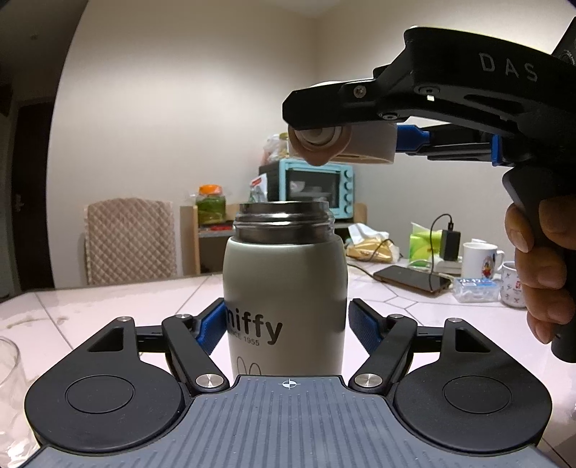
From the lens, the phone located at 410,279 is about 21.9 in away.
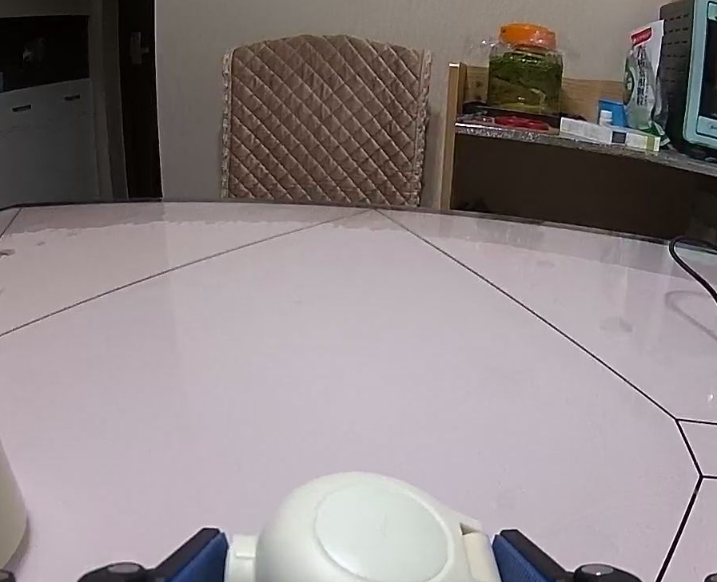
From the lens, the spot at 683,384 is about 11.4 in away.
